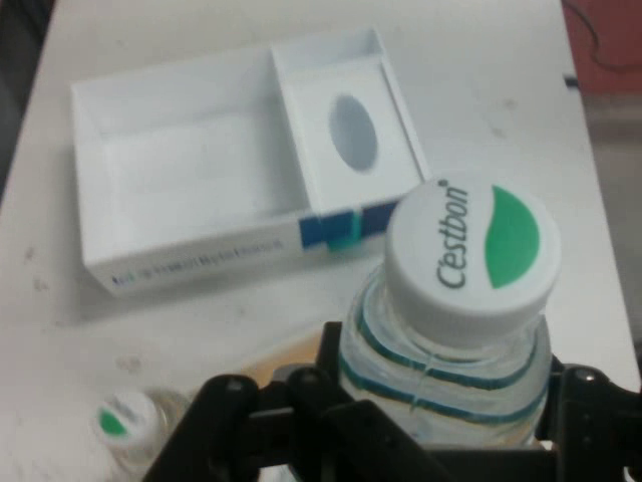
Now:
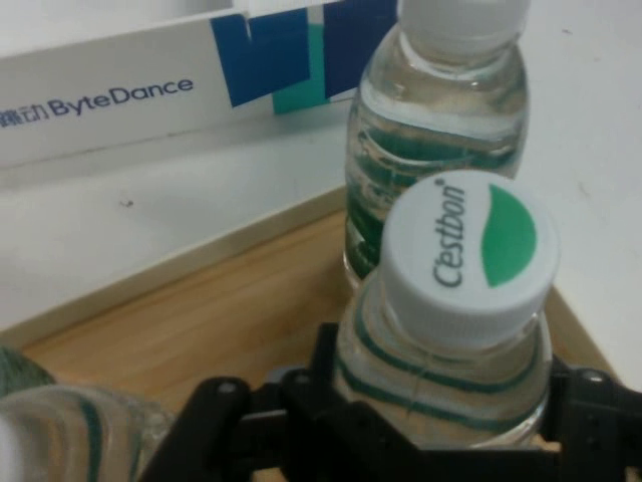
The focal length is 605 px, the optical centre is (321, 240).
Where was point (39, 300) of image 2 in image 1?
[196, 376]
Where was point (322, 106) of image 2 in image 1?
[357, 246]
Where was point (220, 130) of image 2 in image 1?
[294, 262]
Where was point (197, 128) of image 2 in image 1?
[280, 262]
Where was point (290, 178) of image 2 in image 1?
[339, 295]
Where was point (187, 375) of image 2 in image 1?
hidden
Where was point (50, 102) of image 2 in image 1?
[200, 258]
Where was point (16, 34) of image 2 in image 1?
[159, 195]
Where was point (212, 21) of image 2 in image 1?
[299, 220]
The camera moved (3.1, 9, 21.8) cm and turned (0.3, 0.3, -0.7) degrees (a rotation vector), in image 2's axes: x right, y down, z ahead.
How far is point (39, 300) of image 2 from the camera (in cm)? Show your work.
Same point in image 1: (196, 376)
Lens distortion: small
With the camera's turn undone = (196, 376) rotated by (-0.3, -0.3, 0.7) degrees = (191, 378)
Shift in x = 191 - 39 = 152 px
Pixels from centre = 191 - 321 = -130 px
Depth = (focal length * move right - pixels from centre * move ahead) / shift = (605 * 3.1 - (-130) * 21.8) / 152 = (1875.5 - (-2834)) / 152 = 4709.5 / 152 = 31.0 cm
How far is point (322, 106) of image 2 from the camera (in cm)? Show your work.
Same point in image 1: (357, 246)
Lens distortion: small
With the camera's turn undone = (357, 246) rotated by (-0.3, -0.3, 0.7) degrees = (354, 250)
Shift in y = 250 - 106 = 144 px
Pixels from centre = 250 - 240 = 10 px
Depth = (focal length * move down - pixels from centre * move ahead) / shift = (605 * 9 - 10 * 21.8) / 144 = (5445 - 218) / 144 = 5227 / 144 = 36.3 cm
